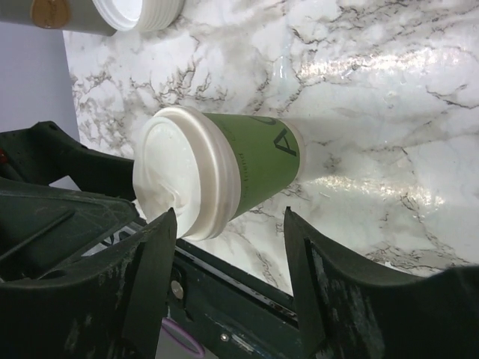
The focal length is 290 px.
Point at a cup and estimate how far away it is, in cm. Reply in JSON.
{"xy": [210, 166], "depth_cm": 16.1}
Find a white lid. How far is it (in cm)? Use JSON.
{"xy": [142, 15], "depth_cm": 28.5}
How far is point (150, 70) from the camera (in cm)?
38.2
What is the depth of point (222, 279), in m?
0.380
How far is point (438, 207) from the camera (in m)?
0.190
